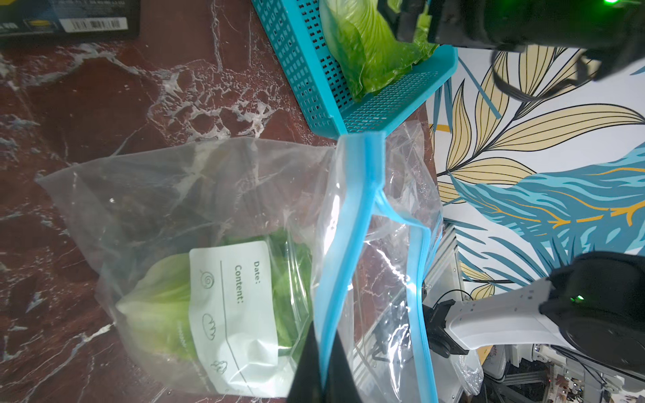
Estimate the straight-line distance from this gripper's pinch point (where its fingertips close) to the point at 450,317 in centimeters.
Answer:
43.8

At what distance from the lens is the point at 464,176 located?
2.042 ft

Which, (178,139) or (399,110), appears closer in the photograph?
(178,139)

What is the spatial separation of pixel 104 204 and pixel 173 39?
0.179 metres

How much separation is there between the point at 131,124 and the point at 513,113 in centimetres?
67.1

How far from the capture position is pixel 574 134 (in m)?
0.435

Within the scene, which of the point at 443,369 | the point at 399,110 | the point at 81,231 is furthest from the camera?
the point at 443,369

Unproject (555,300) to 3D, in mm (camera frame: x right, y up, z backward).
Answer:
(269, -108, -259)

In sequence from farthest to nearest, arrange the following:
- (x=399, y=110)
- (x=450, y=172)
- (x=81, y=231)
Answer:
1. (x=450, y=172)
2. (x=399, y=110)
3. (x=81, y=231)

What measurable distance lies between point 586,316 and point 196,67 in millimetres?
487

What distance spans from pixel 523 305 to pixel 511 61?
44.1 cm

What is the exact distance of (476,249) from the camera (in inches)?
27.12

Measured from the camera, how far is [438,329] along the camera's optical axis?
1.431 ft

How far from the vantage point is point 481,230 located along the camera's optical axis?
0.650 m

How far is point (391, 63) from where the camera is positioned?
1.051 ft

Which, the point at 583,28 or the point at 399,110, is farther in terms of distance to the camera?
the point at 399,110

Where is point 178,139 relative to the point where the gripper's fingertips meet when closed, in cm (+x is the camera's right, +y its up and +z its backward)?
(-16.3, 11.6, -16.0)

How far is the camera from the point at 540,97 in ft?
1.471

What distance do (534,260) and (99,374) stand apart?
2.784ft

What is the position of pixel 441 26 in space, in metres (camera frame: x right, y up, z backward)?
(0.105, 0.144, -0.198)

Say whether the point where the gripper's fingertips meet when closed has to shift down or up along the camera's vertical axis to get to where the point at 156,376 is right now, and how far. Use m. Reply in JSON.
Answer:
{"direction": "down", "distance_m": 0.135}

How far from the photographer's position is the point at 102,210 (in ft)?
0.726

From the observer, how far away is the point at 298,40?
225 mm

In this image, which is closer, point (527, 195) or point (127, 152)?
point (127, 152)

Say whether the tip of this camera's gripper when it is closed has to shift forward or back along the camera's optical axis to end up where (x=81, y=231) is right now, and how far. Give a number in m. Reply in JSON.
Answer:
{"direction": "forward", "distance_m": 0.118}

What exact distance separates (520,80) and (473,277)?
0.545m

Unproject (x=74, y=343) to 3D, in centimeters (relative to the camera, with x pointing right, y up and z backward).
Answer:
(-23.7, -12.8, -21.5)
